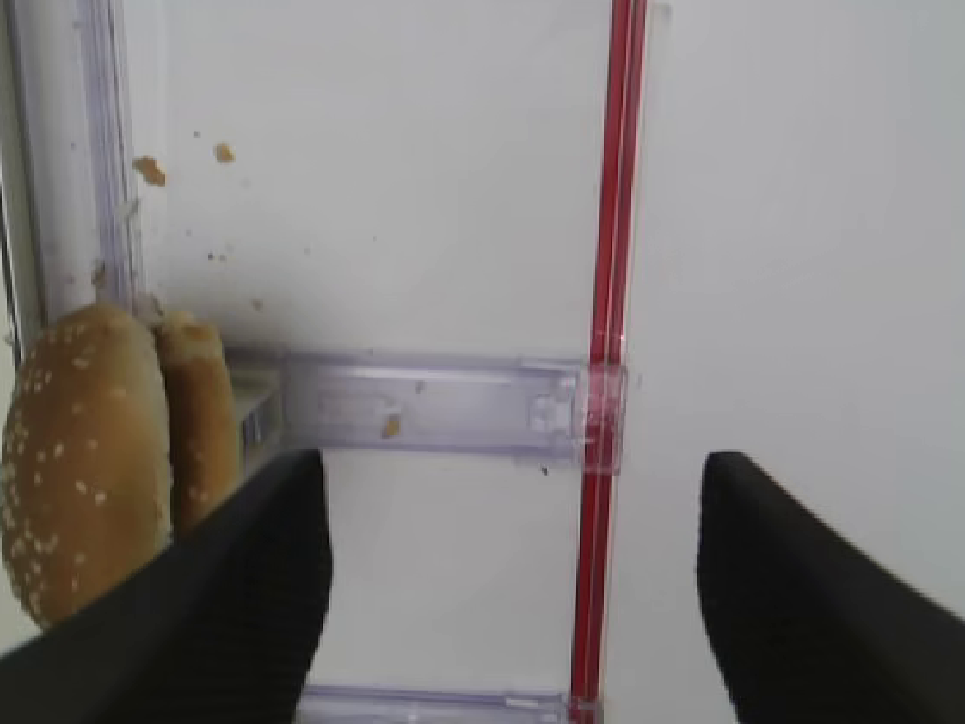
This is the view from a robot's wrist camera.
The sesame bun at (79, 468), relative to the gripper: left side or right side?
Left.
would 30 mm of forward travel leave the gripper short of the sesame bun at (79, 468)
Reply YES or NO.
YES.
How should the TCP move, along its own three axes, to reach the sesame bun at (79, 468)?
97 mm to the left, then 33 mm down, then 62 mm forward.
